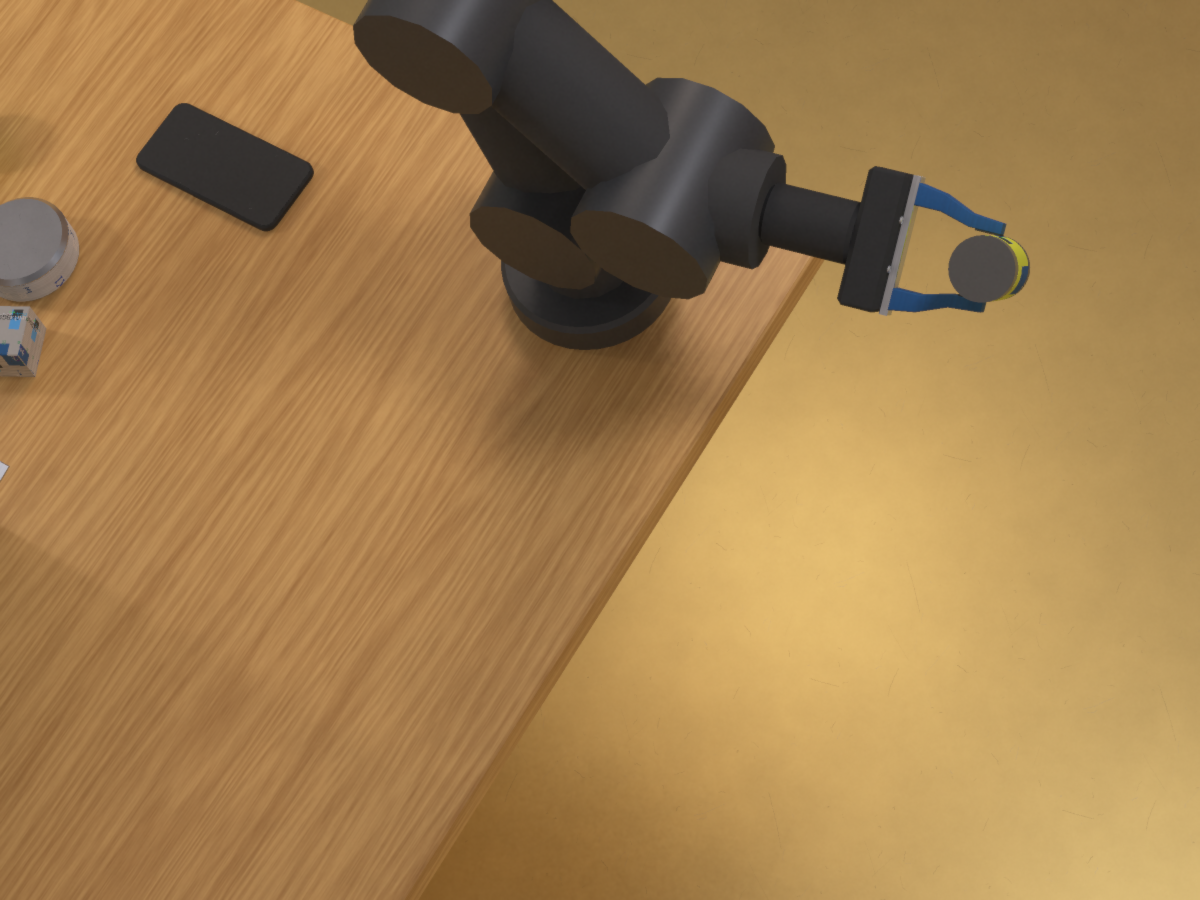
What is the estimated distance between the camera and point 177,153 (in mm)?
2051

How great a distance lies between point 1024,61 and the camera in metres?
2.883

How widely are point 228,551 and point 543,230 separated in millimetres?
365

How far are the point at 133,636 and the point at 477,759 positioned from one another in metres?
0.295

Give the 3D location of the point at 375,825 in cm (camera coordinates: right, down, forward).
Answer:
(-16.4, 27.5, 177.7)

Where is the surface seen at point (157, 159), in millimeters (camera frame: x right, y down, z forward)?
(-374, -245, 2052)

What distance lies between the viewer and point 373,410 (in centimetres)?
192.6

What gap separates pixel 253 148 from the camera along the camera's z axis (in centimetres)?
204.2

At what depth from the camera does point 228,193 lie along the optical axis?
2.026m

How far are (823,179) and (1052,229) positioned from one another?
0.274 meters

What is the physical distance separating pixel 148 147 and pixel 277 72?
0.128m

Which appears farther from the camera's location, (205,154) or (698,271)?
(205,154)

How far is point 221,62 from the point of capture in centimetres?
209.6

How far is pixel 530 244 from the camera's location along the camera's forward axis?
1803 millimetres

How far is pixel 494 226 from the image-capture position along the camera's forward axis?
5.918 feet

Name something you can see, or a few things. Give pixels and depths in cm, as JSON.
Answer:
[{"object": "bottle", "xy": [988, 268], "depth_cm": 158.5}]

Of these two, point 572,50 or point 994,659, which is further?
point 994,659
